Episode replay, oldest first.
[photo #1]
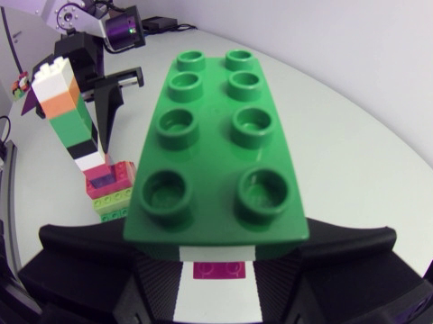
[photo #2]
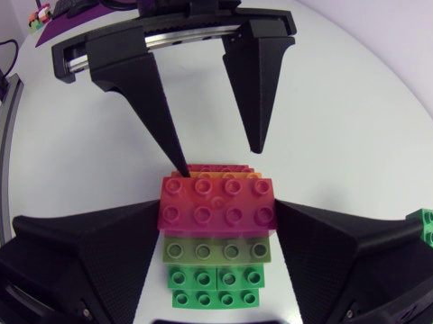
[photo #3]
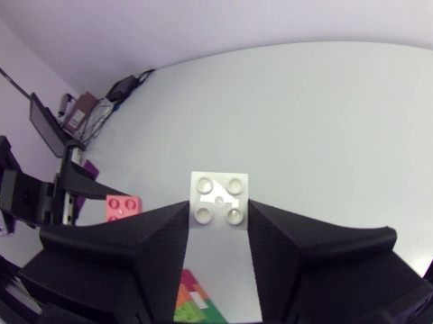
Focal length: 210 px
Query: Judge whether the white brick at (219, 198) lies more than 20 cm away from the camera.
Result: No
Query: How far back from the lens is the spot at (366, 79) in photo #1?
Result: 42.2 cm
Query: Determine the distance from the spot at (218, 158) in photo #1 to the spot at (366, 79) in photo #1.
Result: 59.0 cm
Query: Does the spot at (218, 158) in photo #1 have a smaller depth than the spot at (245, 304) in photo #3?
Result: Yes
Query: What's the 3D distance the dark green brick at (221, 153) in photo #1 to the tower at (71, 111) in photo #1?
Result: 15.7 cm
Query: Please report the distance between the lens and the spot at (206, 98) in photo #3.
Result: 52.2 cm
